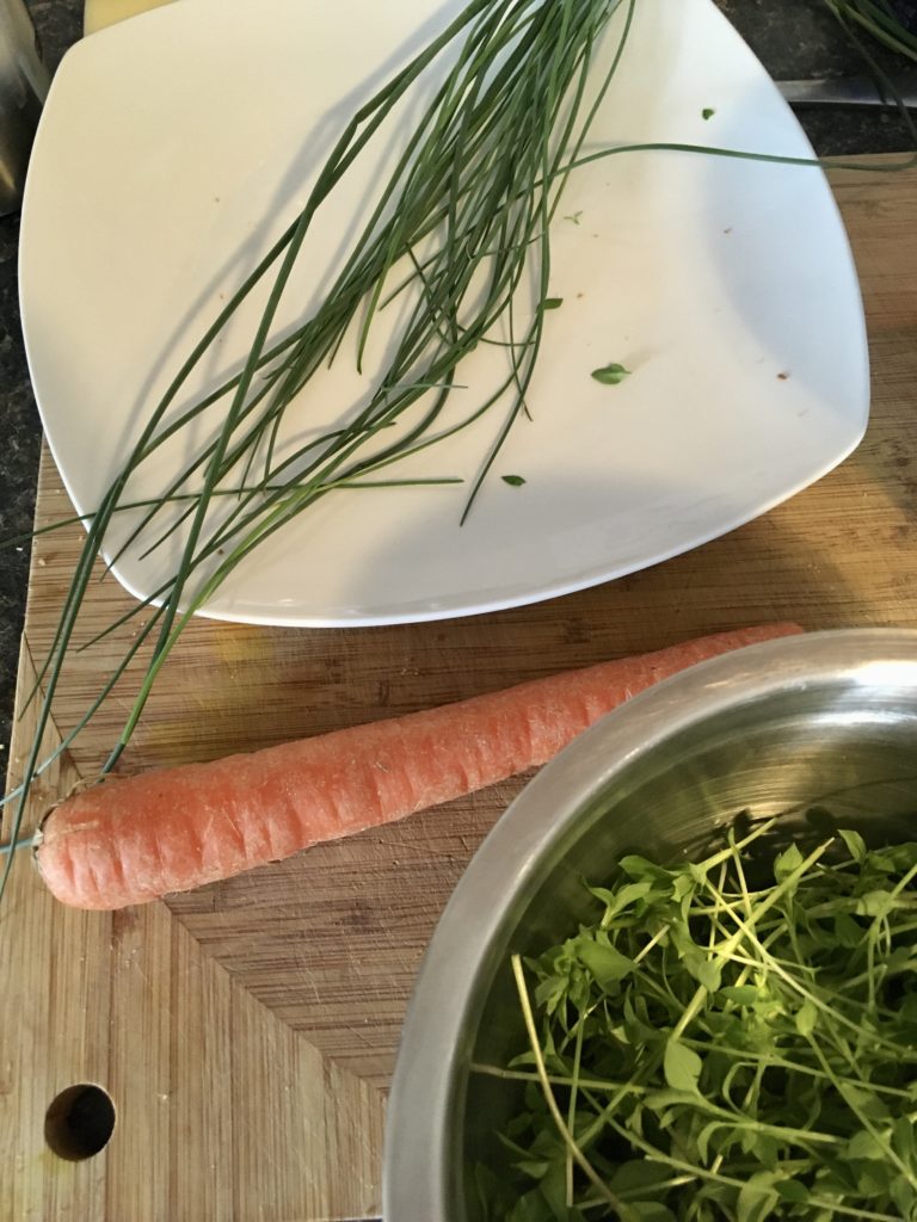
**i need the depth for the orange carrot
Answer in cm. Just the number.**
37.3

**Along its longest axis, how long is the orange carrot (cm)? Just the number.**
22.0

